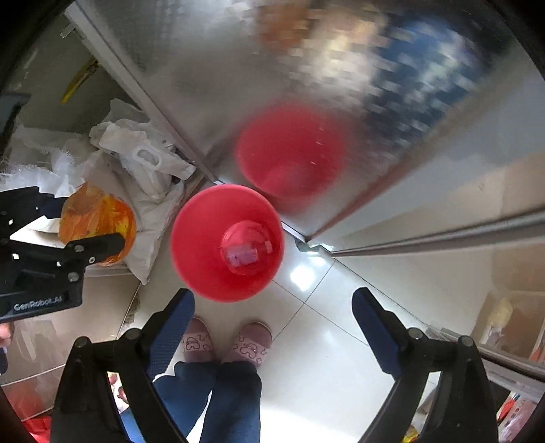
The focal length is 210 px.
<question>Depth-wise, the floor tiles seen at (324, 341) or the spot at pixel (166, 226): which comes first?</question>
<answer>The spot at pixel (166, 226).</answer>
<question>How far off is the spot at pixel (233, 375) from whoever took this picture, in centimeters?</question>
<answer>46.4 centimeters.</answer>
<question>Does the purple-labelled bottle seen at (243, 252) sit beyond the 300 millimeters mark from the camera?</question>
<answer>Yes.</answer>
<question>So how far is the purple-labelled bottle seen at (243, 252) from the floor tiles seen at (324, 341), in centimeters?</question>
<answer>36.5 centimeters.</answer>
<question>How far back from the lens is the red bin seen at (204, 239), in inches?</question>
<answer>18.9 inches.</answer>
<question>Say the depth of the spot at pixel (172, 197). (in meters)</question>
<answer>0.475 meters.</answer>
